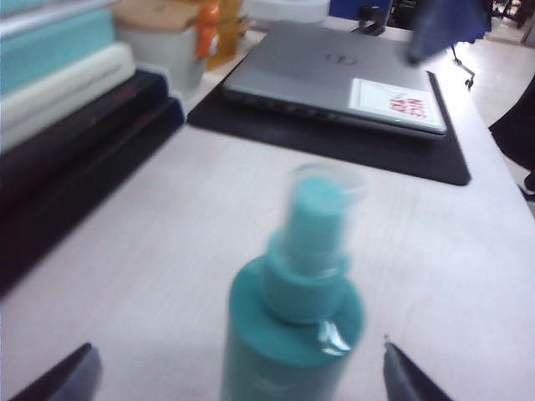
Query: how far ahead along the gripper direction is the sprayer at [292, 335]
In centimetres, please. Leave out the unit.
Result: 1.5
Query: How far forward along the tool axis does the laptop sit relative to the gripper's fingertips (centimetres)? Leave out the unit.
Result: 39.8
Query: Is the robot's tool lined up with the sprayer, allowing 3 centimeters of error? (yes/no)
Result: Yes
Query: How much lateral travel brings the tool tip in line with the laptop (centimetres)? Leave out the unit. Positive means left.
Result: -7.6
